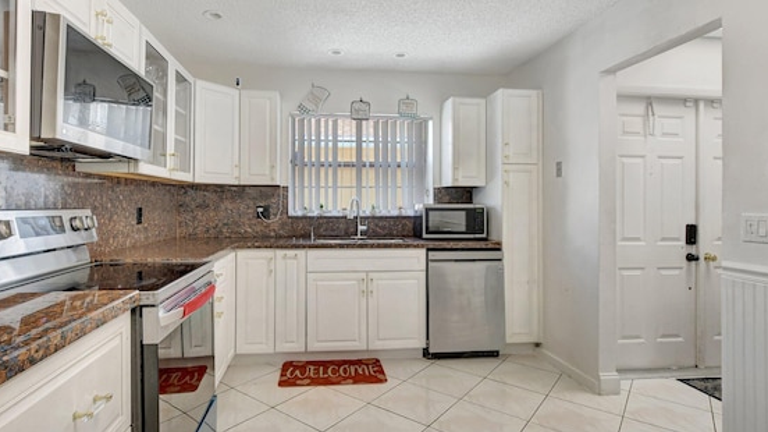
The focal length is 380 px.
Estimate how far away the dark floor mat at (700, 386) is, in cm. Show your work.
Edges: (678, 380), (721, 380)
Real size ~ 30.1 cm
Size in pixels = 721 - 678 = 43 px
Depth = focal length * real size / size in pixels = 380 * 30.1 / 43 = 266.0 cm
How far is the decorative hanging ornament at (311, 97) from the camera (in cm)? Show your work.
Edges: (323, 86), (304, 114)
Real size ~ 31.0 cm
Size in pixels = sqrt((323 - 304)**2 + (114 - 86)**2) = 34 px
Depth = focal length * real size / size in pixels = 380 * 31.0 / 34 = 346.5 cm
